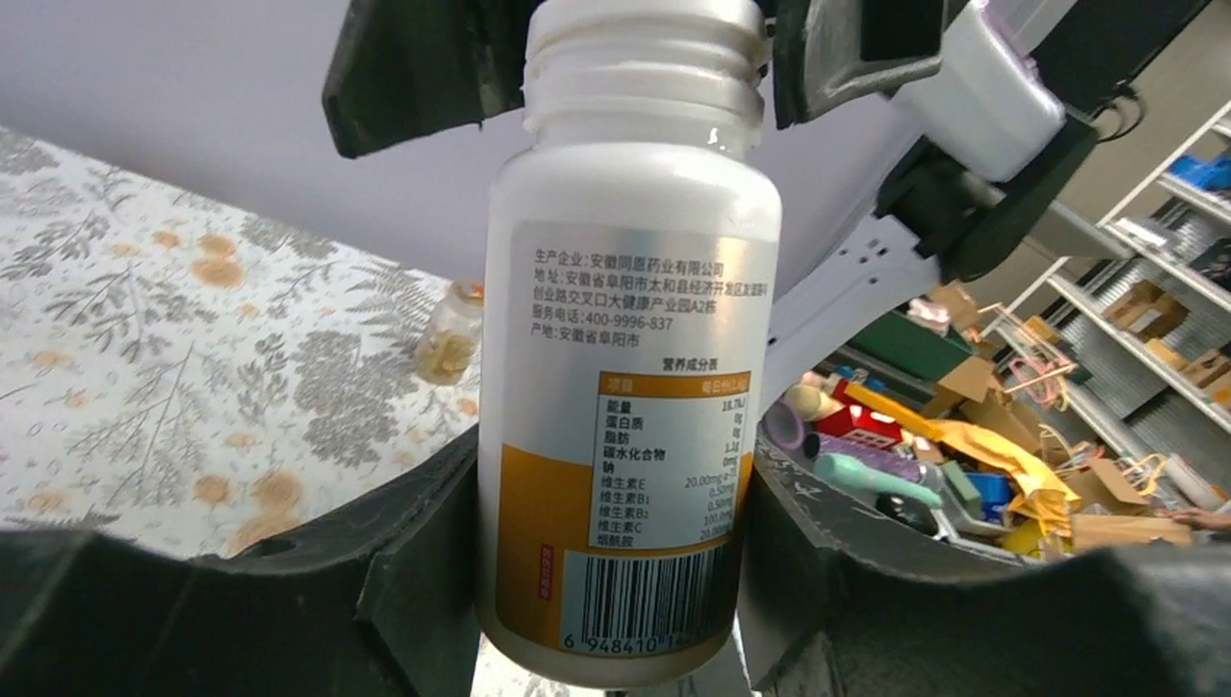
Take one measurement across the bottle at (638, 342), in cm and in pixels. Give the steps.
Real size ≈ 4.7 cm
Edges: (482, 336), (766, 347)
Apparent size = √((766 − 482)² + (347 − 336)²) = 284 px
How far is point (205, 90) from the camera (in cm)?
59.4
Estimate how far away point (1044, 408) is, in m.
3.55
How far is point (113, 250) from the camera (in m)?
0.51
